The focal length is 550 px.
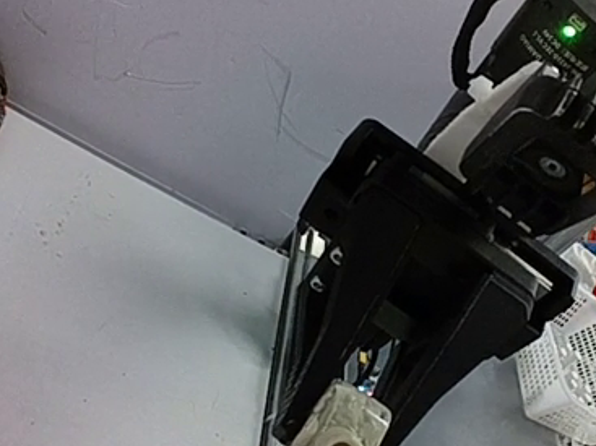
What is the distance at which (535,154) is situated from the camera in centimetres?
12.4

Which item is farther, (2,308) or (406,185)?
(2,308)

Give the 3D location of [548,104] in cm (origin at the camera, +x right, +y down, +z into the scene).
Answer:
(5.4, -2.6, 11.0)

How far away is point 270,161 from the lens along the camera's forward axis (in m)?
0.710

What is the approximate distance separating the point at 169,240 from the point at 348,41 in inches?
12.48

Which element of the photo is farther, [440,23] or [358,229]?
[440,23]

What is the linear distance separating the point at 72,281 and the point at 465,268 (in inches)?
18.84

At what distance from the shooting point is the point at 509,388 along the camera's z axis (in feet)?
2.682

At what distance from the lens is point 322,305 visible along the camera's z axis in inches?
7.86

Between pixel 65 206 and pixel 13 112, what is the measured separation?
0.545 feet

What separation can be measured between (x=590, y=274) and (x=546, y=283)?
1.119 m

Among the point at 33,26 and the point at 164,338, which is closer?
the point at 164,338

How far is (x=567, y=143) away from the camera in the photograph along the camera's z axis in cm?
11.1

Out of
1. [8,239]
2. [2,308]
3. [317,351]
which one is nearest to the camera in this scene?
[317,351]

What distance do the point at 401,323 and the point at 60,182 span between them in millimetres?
539

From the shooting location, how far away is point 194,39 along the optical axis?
61.7cm

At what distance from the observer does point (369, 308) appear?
16.3 centimetres

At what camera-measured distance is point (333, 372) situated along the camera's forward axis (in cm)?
15.7

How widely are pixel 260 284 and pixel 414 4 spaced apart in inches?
15.21

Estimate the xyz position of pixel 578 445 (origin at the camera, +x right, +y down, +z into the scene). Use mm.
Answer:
(458, 371, 780)

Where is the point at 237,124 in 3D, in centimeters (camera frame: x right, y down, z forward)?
(-7.6, -12.3, 68.1)

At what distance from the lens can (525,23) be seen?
0.203 metres

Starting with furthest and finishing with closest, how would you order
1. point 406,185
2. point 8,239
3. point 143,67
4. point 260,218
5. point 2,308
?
point 260,218, point 143,67, point 8,239, point 2,308, point 406,185
